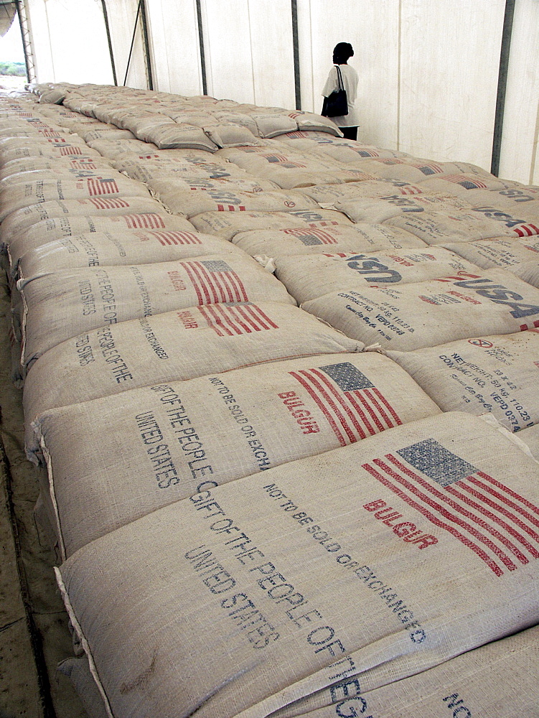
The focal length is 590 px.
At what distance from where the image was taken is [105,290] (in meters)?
1.56

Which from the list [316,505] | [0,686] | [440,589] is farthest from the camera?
[0,686]

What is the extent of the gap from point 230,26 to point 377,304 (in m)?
8.81

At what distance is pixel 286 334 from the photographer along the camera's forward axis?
1.39 metres

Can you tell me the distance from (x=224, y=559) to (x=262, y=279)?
3.64 ft

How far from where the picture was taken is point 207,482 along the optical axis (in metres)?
0.93

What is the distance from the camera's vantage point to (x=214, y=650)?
634 millimetres

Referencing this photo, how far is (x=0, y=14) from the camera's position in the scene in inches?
593

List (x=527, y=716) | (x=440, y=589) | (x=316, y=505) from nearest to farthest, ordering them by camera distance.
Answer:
(x=527, y=716), (x=440, y=589), (x=316, y=505)

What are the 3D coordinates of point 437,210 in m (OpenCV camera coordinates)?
(0.75, -0.67, 2.67)

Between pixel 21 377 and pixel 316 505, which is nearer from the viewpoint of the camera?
pixel 316 505

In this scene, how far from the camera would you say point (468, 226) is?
2395 mm

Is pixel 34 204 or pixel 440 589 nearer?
pixel 440 589

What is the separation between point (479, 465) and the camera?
0.92 meters

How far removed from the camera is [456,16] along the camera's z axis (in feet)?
16.6

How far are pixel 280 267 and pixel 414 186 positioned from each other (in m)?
1.48

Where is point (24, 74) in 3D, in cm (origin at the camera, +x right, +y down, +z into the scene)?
(-639, -741, 1546)

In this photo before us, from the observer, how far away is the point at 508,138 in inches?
190

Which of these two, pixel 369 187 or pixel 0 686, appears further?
pixel 369 187

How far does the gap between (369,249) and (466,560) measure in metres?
1.57

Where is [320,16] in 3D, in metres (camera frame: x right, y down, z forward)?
(0.59, -3.94, 6.83)

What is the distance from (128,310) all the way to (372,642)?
110 cm

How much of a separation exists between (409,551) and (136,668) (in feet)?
1.15
